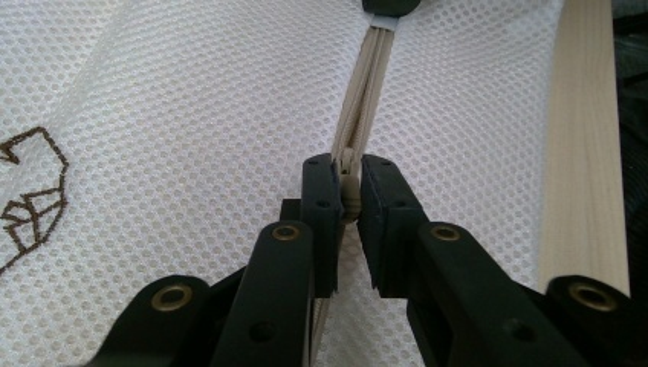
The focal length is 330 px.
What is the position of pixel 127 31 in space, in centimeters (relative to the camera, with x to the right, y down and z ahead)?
(-8.5, -6.6, 14.3)

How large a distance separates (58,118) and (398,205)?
13.2cm

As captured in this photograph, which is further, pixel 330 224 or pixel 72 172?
pixel 72 172

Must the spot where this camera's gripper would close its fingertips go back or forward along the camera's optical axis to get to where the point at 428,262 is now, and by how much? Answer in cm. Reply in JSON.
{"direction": "back", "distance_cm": 4.5}

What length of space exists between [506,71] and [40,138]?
196mm

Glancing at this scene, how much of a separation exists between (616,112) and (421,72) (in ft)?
0.30

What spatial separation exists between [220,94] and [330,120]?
47 mm

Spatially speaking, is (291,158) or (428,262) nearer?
(428,262)

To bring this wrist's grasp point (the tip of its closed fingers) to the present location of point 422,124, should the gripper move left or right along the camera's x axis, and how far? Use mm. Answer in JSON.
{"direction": "right", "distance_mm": 32}

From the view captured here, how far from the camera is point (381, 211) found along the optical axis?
3.10 inches

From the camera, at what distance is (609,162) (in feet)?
0.46

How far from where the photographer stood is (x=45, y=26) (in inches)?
5.52

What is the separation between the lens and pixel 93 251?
11.3cm

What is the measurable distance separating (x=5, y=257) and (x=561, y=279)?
158mm

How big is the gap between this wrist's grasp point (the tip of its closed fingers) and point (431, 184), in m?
0.04

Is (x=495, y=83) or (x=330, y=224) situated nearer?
(x=330, y=224)

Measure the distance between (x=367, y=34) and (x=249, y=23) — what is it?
5.4 centimetres

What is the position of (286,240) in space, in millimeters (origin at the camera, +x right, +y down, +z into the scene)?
(-8, 12, 70)

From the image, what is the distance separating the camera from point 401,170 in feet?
0.43

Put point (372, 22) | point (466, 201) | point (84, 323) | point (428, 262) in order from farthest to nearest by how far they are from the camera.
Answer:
point (372, 22) → point (466, 201) → point (84, 323) → point (428, 262)

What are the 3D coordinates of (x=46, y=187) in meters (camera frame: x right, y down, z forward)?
(-0.099, 0.001, 0.117)

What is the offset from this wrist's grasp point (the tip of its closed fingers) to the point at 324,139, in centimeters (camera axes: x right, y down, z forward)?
(-1.0, -2.0, 2.2)

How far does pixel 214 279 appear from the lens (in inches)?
4.43

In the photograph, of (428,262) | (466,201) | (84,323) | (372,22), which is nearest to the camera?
(428,262)

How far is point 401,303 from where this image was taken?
115 mm

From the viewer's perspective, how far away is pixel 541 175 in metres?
0.14

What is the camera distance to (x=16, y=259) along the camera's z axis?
0.11 meters
